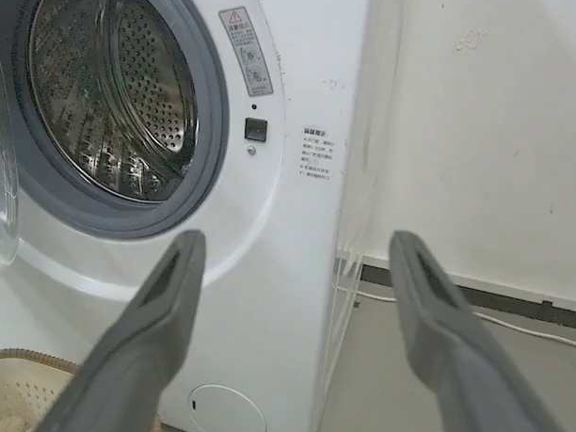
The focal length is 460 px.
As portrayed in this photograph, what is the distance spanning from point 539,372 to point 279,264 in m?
0.655

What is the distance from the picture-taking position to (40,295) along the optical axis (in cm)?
63.2

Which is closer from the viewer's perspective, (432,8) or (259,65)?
(259,65)

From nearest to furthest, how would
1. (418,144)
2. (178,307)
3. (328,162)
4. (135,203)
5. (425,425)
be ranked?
(178,307) → (328,162) → (135,203) → (425,425) → (418,144)

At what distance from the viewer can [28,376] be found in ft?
2.004

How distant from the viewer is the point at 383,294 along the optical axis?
105.5 cm

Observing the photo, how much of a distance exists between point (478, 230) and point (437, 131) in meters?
0.226

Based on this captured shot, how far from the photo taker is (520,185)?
898mm

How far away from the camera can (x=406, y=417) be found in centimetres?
75.0

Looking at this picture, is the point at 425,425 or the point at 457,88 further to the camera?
the point at 457,88

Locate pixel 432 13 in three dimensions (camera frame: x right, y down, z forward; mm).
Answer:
(259, -364, 829)

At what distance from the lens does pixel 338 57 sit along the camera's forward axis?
38.9 cm

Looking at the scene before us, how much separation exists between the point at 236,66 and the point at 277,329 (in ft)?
0.943

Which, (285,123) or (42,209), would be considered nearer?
(285,123)

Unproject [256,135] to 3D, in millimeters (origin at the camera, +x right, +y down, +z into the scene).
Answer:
(-32, -81, 457)

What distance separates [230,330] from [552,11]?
74.0 centimetres

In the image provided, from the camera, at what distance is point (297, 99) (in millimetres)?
413

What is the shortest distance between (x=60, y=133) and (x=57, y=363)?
312 millimetres

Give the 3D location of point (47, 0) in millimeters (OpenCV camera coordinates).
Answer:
(-295, -265, 558)

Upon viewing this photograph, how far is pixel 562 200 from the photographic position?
887mm

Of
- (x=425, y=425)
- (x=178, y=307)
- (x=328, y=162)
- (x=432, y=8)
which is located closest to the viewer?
(x=178, y=307)

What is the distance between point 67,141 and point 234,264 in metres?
0.324

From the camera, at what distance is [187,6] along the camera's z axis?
0.431m
